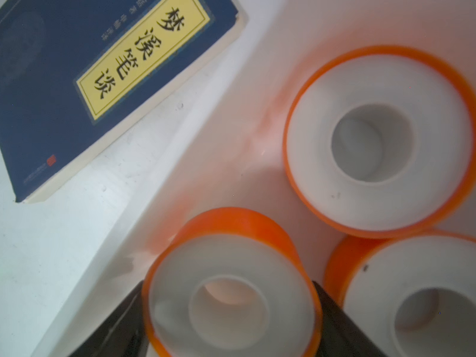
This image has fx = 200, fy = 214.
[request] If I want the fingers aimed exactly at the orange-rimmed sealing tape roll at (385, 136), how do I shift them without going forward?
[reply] You'd go 2.9 in right and 2.4 in up.
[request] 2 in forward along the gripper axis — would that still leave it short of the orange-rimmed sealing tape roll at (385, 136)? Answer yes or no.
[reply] no
